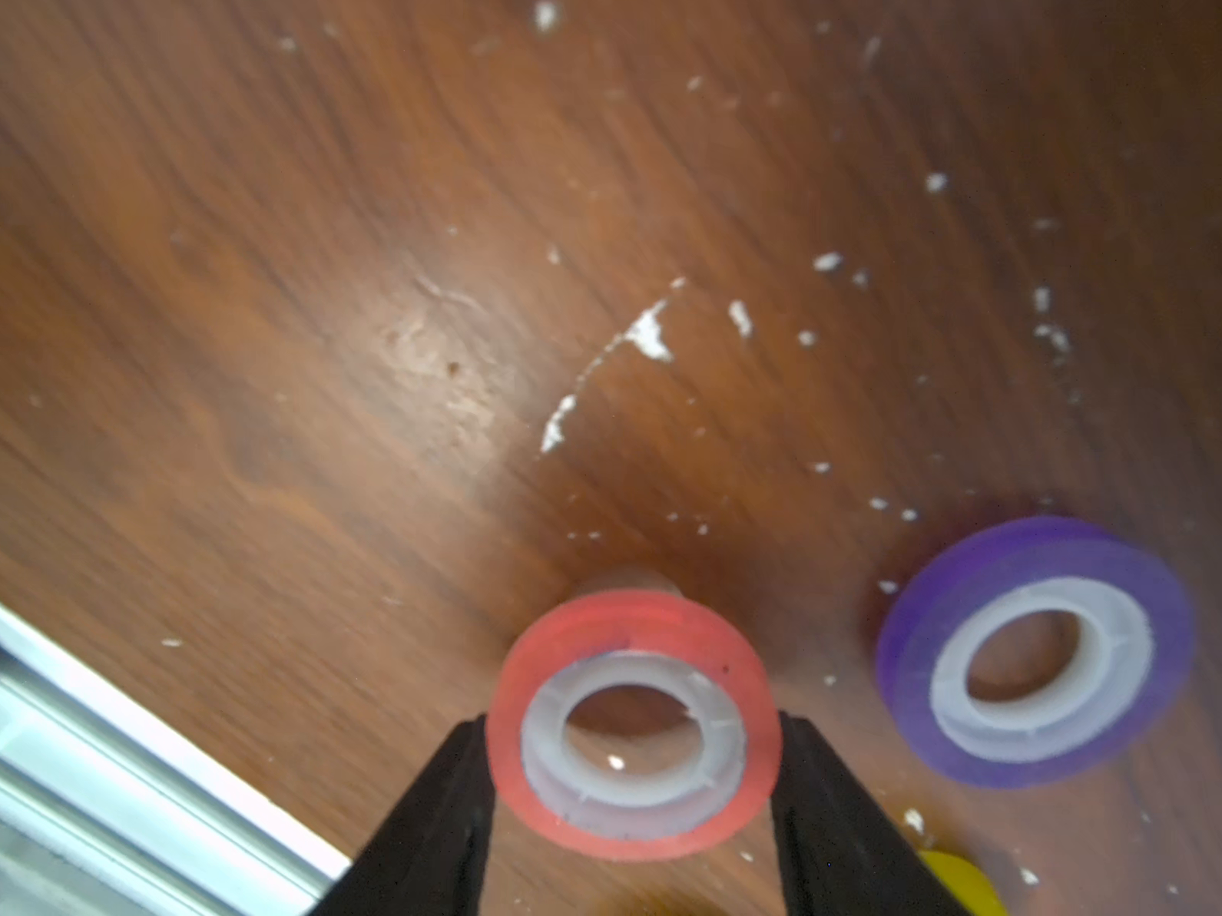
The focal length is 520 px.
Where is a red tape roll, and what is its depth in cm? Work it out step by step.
Position in the image: (620, 620)
Edge pixels: (487, 725), (779, 725)
Apparent size = 779 - 487 = 292 px
True size ≈ 4.8 cm
Distance = focal length * true size / apparent size = 520 * 4.8 / 292 = 8.5 cm
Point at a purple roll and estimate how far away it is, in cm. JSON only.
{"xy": [1045, 562], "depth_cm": 9.1}
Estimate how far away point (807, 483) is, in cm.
9.5
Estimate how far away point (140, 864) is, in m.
0.125
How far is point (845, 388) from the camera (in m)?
0.090
